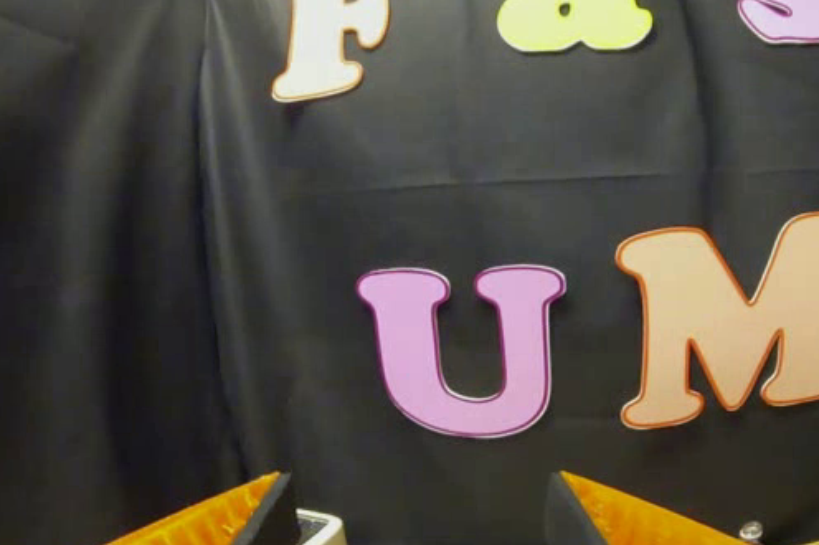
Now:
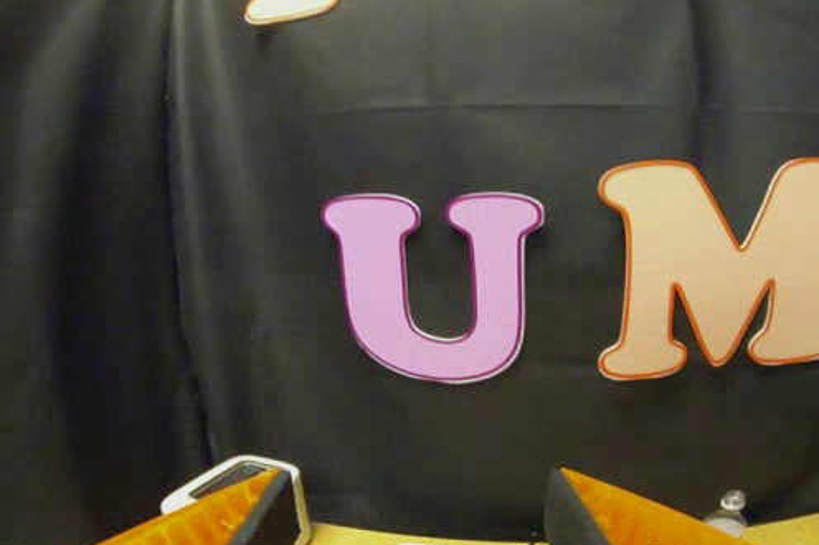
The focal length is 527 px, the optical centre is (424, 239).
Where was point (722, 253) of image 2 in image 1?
[733, 308]
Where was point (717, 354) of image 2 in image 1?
[732, 399]
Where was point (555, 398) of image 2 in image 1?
[581, 448]
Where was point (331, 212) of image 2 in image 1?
[365, 285]
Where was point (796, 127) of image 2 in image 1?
[799, 182]
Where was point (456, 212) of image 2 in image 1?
[484, 284]
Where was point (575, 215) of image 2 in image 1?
[594, 282]
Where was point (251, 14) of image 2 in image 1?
[278, 91]
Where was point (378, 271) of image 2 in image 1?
[412, 339]
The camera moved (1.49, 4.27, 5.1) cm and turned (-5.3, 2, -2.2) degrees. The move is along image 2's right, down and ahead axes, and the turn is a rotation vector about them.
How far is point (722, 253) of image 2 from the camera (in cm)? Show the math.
Same point in image 1: (733, 308)
Lens distortion: too large to triangulate
Depth ≈ 58.0 cm
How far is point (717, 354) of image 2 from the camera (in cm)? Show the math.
Same point in image 1: (732, 399)
Lens distortion: too large to triangulate
Depth ≈ 59.3 cm
